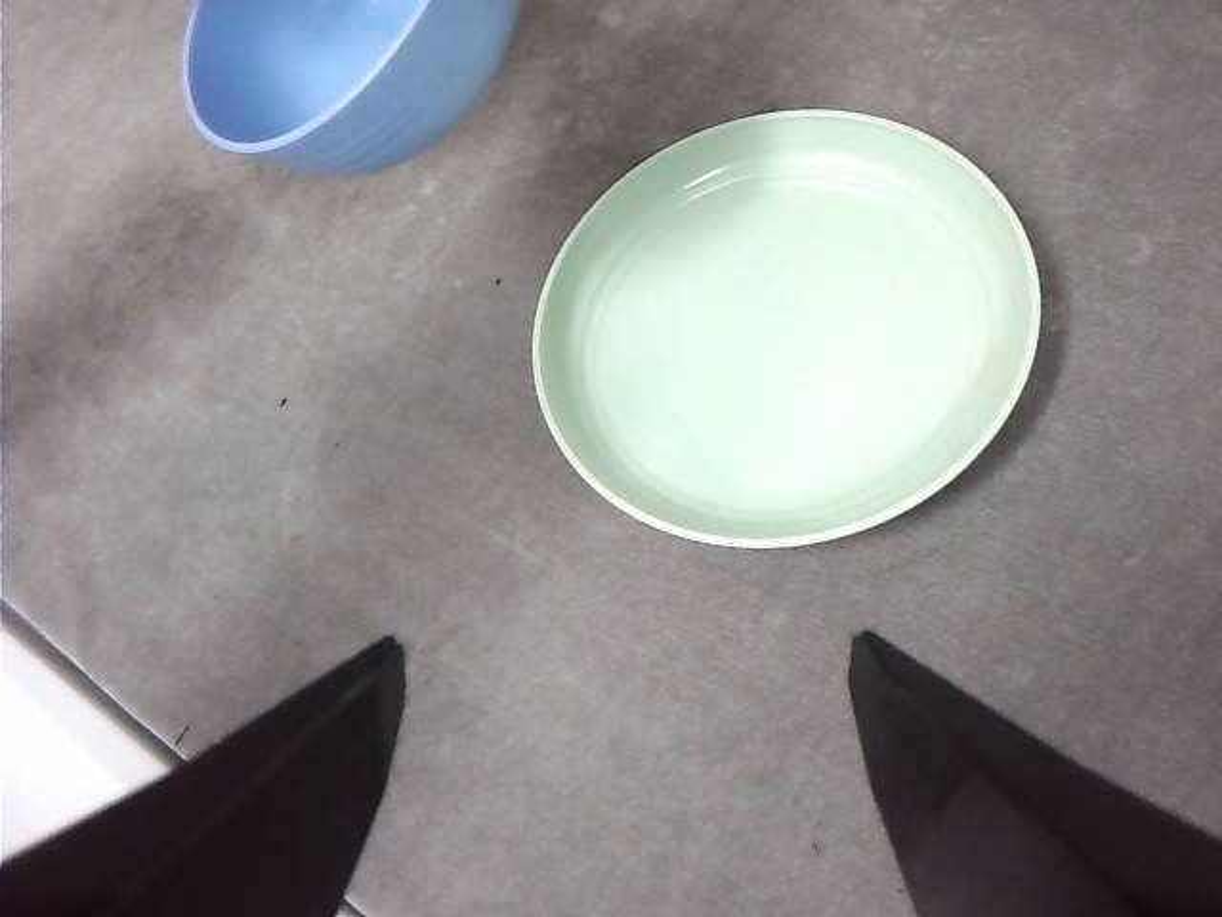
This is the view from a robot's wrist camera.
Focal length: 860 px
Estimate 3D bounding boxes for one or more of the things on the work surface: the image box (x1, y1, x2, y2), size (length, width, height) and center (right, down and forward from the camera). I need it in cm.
1. light green plate: [533, 111, 1039, 546], [19.4, 19.3, 2.4], [6.7, -5.8, 35.9] cm

